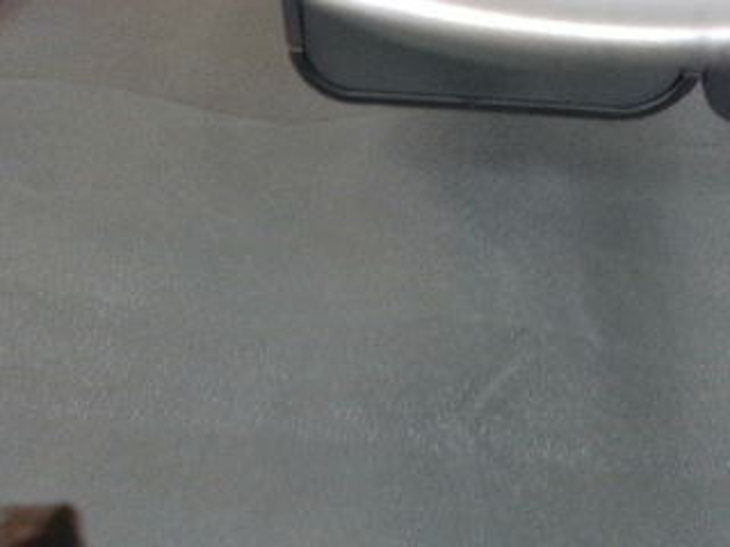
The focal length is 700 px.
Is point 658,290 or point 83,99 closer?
point 658,290

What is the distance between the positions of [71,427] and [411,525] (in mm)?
130

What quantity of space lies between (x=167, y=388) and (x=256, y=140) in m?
0.146

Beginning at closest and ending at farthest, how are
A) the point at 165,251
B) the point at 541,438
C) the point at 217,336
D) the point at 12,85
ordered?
1. the point at 541,438
2. the point at 217,336
3. the point at 165,251
4. the point at 12,85

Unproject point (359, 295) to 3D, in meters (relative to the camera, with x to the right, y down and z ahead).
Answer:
(-0.007, 0.010, 0.292)

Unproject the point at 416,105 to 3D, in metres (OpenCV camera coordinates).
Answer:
(0.013, -0.053, 0.221)

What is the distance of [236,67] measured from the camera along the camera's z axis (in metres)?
0.396

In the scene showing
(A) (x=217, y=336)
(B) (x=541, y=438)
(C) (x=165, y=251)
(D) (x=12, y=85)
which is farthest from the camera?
(D) (x=12, y=85)

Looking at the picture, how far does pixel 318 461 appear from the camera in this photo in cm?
24.8

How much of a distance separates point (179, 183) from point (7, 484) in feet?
0.502

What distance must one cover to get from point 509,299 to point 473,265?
2.3 centimetres

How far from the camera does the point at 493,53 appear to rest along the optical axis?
0.666 ft

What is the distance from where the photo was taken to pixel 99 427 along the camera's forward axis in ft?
0.855

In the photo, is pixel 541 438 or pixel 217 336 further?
pixel 217 336

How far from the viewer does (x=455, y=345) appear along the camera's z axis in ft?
0.892

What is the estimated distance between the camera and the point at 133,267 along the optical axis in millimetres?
306

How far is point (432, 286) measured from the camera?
0.291 metres

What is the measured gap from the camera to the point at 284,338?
281 mm

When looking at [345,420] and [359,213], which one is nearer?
[345,420]

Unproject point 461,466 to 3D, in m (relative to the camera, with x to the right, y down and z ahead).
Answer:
(0.030, 0.068, 0.244)

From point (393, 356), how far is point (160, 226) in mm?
129

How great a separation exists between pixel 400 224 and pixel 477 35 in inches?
4.97

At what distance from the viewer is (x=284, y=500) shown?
24.1 centimetres
